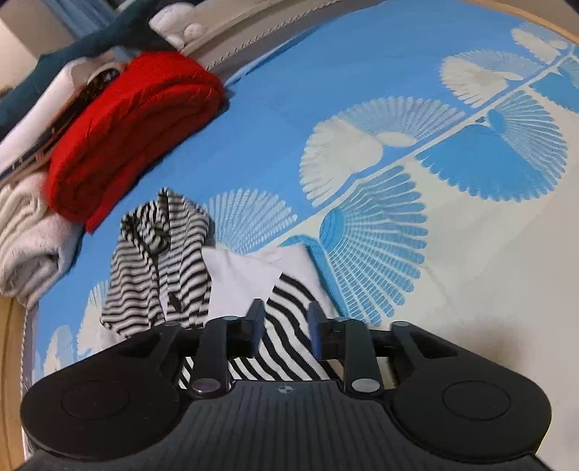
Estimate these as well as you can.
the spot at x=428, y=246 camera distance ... 248 millimeters
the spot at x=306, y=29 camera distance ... 690 millimeters
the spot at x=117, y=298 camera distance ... 400 millimeters
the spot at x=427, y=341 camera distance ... 76 millimeters
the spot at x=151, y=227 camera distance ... 438 millimeters
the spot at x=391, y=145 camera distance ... 330 millimeters
